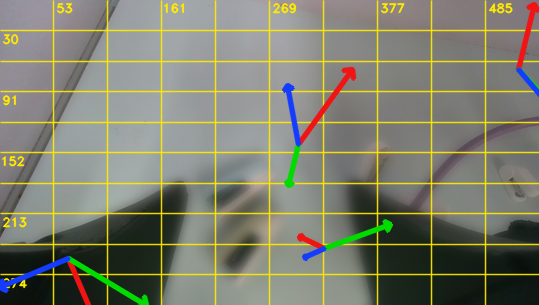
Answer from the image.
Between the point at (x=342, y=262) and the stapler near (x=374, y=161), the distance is 6 inches.
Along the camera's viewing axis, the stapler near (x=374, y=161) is 14 inches out.
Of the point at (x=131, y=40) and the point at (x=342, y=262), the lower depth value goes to the point at (x=342, y=262).
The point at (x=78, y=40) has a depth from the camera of 20 inches.
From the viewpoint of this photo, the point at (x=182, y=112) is 18 inches away.
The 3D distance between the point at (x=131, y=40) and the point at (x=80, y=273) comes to 21 inches.
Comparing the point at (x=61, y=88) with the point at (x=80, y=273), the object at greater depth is the point at (x=61, y=88).
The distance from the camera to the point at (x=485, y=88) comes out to 24 inches.
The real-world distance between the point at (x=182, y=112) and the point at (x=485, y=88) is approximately 26 inches.
